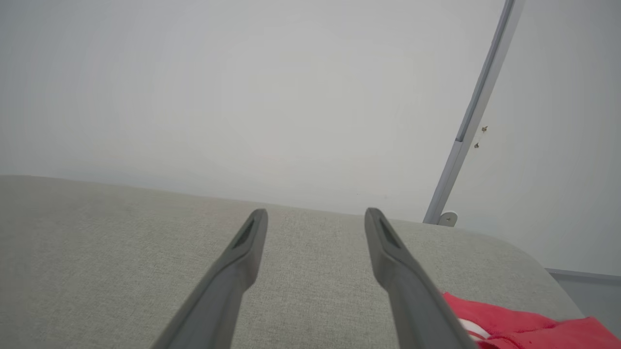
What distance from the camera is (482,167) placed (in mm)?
537

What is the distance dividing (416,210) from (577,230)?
0.458 meters

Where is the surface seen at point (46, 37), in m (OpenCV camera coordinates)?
(-0.515, -0.270, 0.436)

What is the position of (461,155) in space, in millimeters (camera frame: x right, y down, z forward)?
(328, -40, 510)

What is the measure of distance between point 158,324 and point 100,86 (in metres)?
0.512

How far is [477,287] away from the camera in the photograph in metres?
0.293

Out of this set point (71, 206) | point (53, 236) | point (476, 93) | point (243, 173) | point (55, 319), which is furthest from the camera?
point (243, 173)

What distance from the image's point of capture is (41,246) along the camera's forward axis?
28.5cm

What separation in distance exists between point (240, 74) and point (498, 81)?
491mm

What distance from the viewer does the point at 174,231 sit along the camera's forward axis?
32.8 centimetres

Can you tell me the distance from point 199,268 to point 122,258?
0.317 feet

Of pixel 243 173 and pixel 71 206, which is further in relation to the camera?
pixel 243 173

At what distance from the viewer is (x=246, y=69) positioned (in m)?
0.447

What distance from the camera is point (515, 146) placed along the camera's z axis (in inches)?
20.02

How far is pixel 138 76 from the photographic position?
466 mm

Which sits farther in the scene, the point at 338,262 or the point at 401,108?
the point at 401,108

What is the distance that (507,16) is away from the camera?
0.383 m
